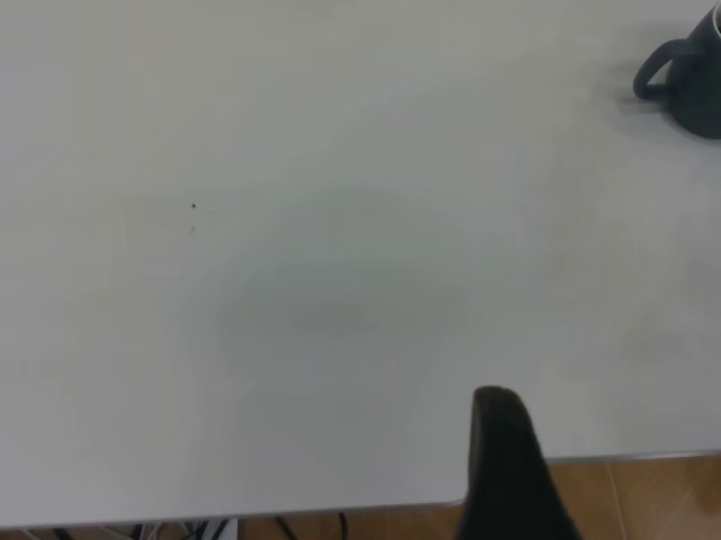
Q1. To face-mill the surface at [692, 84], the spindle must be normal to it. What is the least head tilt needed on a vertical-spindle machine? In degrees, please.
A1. approximately 87°

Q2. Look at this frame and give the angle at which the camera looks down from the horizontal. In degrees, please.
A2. approximately 63°

